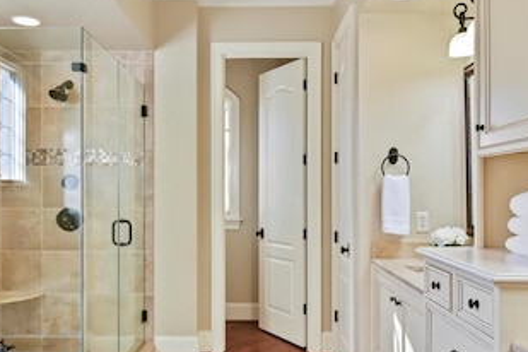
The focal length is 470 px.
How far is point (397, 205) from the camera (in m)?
2.586
